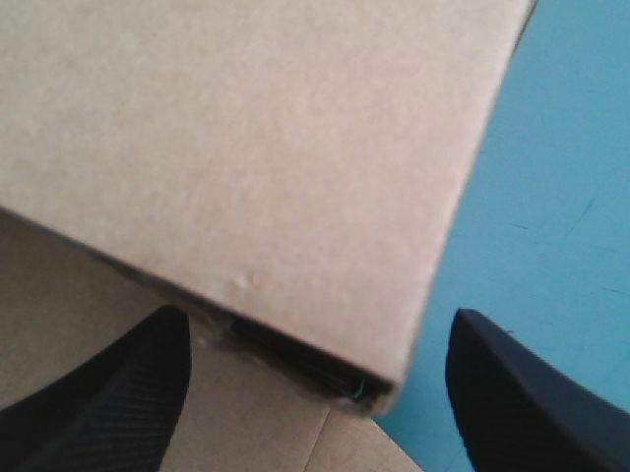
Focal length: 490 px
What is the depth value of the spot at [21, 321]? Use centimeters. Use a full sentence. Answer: In this image, the depth of the spot at [21, 321] is roughly 26.9 centimeters.
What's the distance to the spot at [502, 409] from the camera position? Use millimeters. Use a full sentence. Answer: Relative to the camera, the spot at [502, 409] sits at a depth of 92 millimeters.
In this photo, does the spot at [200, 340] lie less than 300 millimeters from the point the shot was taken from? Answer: Yes.
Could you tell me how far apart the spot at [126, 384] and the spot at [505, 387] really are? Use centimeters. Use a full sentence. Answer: The real-world distance between the spot at [126, 384] and the spot at [505, 387] is approximately 6.8 centimeters.
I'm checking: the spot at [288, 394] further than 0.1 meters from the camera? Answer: Yes.
